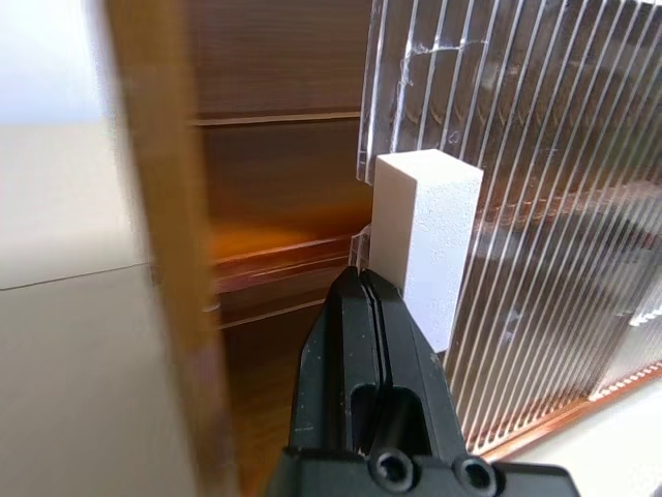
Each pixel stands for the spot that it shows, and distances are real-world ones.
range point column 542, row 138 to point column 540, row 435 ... 157 mm
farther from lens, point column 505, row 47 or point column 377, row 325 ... point column 505, row 47
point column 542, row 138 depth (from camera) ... 129 mm
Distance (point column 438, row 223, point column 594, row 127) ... 89 mm
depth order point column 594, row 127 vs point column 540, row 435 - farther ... point column 540, row 435
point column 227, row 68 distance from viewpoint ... 116 mm
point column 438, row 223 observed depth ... 91 mm
